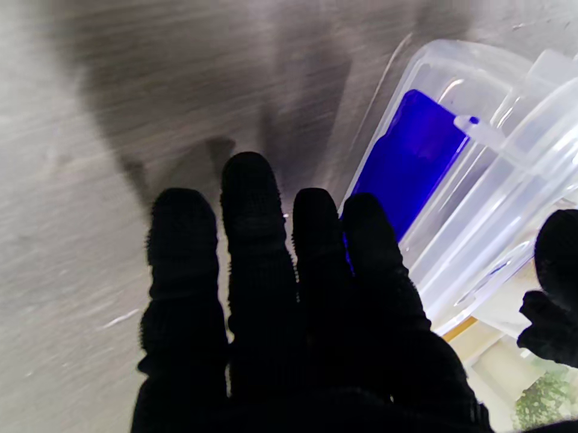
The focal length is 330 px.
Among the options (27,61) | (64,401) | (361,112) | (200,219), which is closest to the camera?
(27,61)

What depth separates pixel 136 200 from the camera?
0.381 feet

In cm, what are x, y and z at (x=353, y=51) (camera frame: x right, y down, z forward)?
(2.3, -5.9, 11.4)

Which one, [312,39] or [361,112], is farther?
[361,112]

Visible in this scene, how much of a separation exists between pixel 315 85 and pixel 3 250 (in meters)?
0.11

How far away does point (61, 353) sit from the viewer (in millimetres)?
154

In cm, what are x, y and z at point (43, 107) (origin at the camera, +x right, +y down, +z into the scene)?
(-5.7, -2.6, 8.4)

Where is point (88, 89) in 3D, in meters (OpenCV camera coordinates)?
(-0.048, -0.031, 0.086)

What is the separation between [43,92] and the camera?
82 millimetres

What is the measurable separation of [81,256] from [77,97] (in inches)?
2.31

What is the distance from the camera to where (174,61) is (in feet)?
0.30

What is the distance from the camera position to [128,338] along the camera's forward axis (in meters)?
0.17

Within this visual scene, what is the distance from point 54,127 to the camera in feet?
0.29

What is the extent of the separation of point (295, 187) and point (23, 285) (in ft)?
0.34

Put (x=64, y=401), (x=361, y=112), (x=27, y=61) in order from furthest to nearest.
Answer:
1. (x=64, y=401)
2. (x=361, y=112)
3. (x=27, y=61)

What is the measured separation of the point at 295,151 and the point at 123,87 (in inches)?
2.60

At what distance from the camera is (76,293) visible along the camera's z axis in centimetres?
13.3

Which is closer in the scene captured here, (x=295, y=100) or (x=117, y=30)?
(x=117, y=30)

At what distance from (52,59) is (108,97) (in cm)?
1.3

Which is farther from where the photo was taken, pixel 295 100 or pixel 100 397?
pixel 100 397

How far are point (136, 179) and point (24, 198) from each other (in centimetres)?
2.7

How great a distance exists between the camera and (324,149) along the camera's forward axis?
5.74 inches

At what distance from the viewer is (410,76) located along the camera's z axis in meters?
0.13
